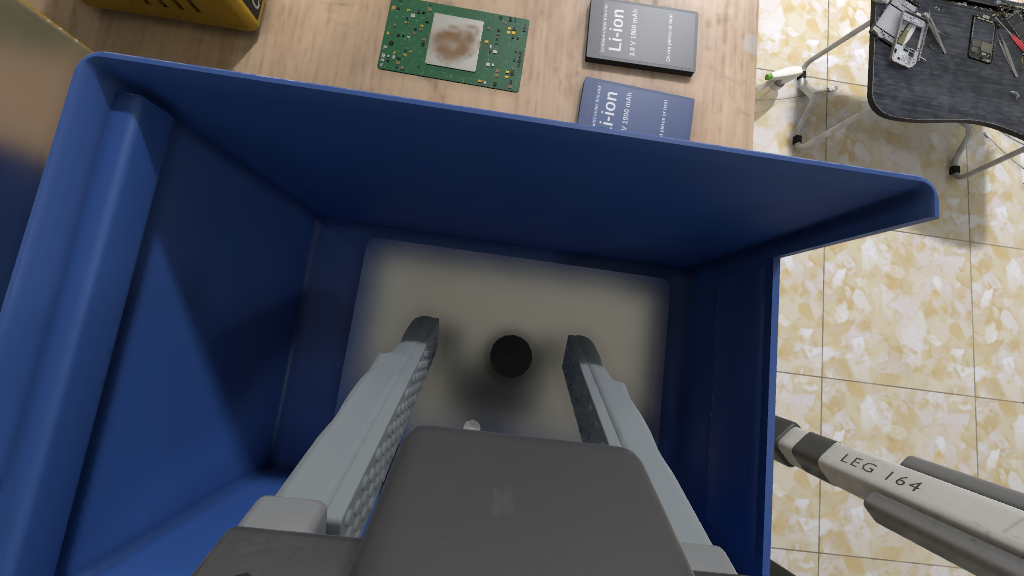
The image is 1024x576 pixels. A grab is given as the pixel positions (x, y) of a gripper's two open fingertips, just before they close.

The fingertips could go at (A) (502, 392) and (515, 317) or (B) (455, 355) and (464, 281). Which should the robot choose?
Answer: A

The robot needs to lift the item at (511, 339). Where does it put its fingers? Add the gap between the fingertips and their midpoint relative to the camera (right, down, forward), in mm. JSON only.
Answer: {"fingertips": [[488, 390], [529, 321]], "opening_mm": 44, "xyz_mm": [-2, 37, 204]}

